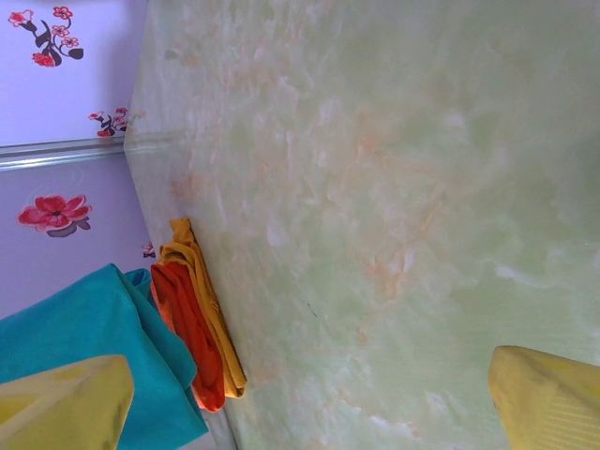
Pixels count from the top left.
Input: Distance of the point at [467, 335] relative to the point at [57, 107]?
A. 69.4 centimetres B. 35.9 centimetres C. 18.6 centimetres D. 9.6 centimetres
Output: A
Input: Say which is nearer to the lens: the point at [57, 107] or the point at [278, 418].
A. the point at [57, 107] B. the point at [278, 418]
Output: B
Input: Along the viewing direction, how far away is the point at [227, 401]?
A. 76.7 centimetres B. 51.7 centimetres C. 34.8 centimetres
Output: B
